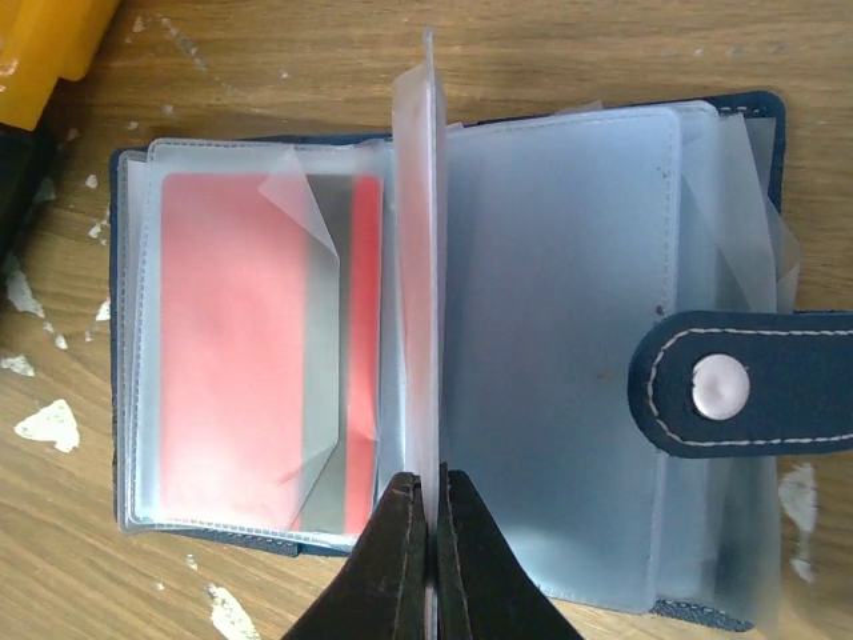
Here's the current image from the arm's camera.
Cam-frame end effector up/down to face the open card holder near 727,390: up
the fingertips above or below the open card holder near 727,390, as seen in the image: below
